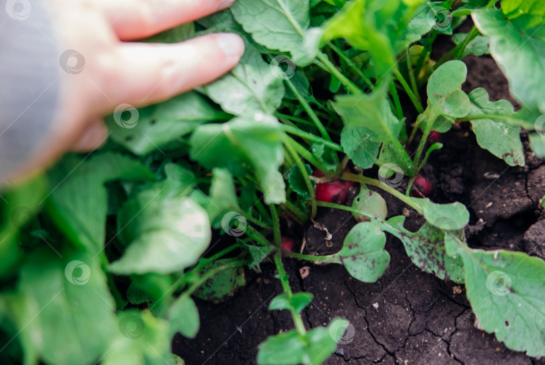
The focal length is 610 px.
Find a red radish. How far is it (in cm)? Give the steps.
Pixel: (332, 188)
Edges: (316, 186), (348, 191)
Span in the image = sqrt((348 - 316)**2 + (191 - 186)**2) = 32 px
Real span ~ 2.1 cm
Distance = focal length * real span / span in the image = 610 * 2.1 / 32 = 40.0 cm
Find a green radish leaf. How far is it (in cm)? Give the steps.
Pixel: (161, 122)
Edges: (111, 136), (228, 114)
Span in the image = sqrt((228 - 111)**2 + (136 - 114)**2) = 119 px
Real span ~ 6.4 cm
Distance = focal length * real span / span in the image = 610 * 6.4 / 119 = 32.8 cm
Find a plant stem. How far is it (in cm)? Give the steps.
Pixel: (304, 175)
Edges: (286, 136), (315, 215)
Span in the image = sqrt((315 - 286)**2 + (215 - 136)**2) = 84 px
Real span ~ 4.9 cm
Distance = focal length * real span / span in the image = 610 * 4.9 / 84 = 35.6 cm
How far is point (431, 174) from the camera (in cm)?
40.6
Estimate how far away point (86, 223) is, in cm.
30.8
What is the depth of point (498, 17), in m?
0.348
